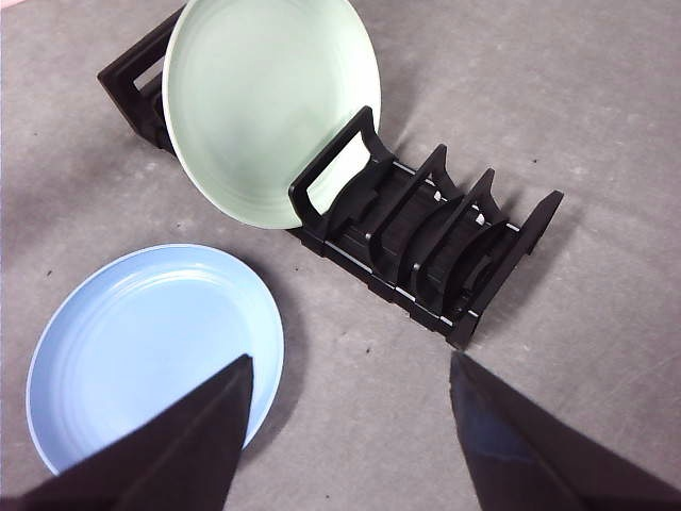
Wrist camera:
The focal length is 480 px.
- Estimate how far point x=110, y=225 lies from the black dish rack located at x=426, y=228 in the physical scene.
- About 29.9 cm
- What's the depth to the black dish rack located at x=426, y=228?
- About 39.8 cm
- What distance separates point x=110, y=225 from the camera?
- About 46.0 cm
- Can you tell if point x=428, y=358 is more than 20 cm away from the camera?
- Yes
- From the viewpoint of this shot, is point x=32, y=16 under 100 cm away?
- Yes
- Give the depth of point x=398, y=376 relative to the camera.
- About 37.5 cm
